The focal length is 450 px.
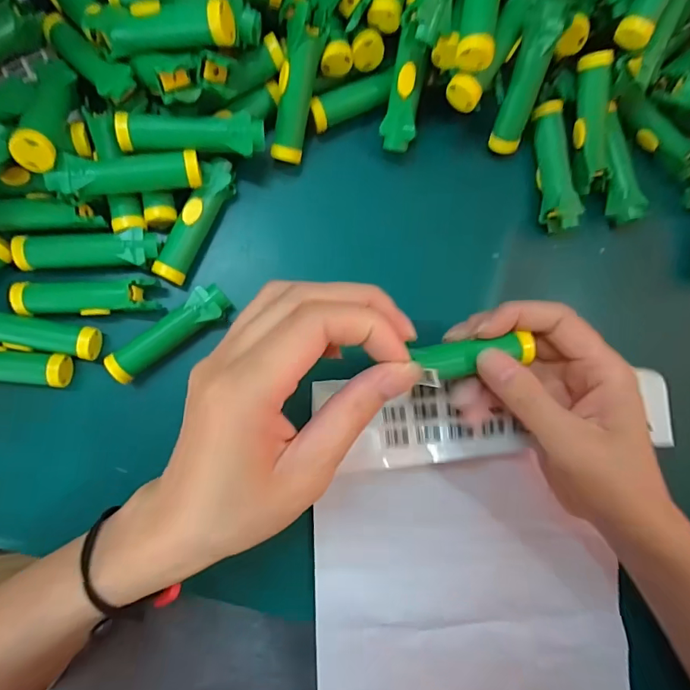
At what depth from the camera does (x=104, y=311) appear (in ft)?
0.901

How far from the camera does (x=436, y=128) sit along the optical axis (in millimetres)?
306

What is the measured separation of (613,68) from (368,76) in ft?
0.498

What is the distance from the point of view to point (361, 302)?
18.8 cm

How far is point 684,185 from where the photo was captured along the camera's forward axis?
32.7 centimetres

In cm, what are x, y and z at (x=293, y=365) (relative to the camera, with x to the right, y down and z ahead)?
(-1.9, 0.8, 16.3)

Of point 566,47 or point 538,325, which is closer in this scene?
point 538,325

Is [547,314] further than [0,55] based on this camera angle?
No

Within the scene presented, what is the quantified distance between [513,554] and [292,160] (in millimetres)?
305

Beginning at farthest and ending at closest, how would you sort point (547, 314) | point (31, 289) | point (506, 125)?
point (506, 125), point (31, 289), point (547, 314)

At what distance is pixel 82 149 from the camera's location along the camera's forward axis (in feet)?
0.896

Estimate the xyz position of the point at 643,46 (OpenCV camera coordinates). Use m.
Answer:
(0.174, -0.174, 0.273)

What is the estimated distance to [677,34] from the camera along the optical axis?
30.7 centimetres

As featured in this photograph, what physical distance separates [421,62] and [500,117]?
0.216 ft

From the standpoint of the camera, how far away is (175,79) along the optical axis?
9.89 inches

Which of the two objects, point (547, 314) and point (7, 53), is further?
point (7, 53)

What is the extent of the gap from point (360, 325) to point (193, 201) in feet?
0.529

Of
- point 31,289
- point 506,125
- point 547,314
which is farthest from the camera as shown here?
point 506,125

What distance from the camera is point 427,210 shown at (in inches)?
12.86

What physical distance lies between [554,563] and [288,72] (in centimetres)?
36.3

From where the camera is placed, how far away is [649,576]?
0.242 meters

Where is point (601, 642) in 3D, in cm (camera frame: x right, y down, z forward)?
(17.7, 20.6, 30.3)

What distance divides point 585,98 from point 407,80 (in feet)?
0.392
